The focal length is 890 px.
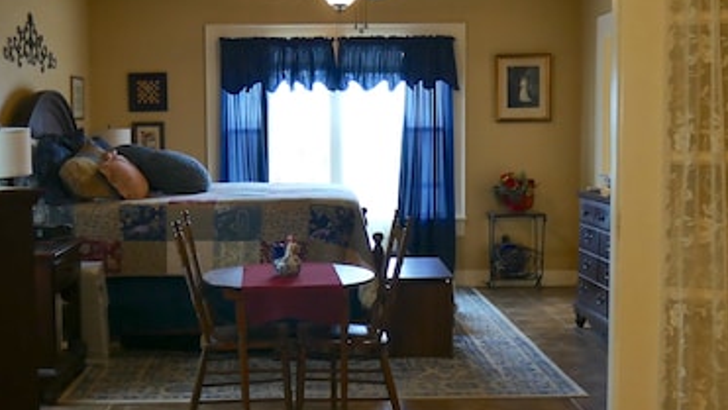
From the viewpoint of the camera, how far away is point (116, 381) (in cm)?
473

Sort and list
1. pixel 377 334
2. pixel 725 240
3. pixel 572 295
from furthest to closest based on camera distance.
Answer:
pixel 572 295 > pixel 377 334 > pixel 725 240

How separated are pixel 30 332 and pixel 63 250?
168cm

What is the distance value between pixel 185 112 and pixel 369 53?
65.1 inches

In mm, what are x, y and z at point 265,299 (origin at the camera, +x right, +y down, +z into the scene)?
(-412, 395, 3727)

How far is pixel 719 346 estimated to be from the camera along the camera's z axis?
2219 mm

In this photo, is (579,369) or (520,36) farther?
(520,36)

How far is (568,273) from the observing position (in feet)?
25.9

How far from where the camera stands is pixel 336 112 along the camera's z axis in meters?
7.81

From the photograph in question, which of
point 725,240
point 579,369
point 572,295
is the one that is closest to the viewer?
point 725,240

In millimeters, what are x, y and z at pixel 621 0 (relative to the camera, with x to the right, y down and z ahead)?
(635, -506, 2267)

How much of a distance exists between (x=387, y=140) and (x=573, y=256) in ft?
6.26

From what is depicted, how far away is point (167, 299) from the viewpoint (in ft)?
17.4

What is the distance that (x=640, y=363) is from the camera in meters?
2.33

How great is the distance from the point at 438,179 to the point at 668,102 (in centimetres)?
552

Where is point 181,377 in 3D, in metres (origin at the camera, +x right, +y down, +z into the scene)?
(-1.00, 0.94, 4.82)

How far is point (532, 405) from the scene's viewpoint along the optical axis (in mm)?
4350

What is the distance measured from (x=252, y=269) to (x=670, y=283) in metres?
2.26

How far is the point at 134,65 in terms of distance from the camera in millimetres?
7545

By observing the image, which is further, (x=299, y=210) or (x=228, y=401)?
(x=299, y=210)

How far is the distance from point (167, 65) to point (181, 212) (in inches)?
107

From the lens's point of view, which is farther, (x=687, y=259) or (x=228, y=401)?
(x=228, y=401)

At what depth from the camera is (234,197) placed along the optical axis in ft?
18.0
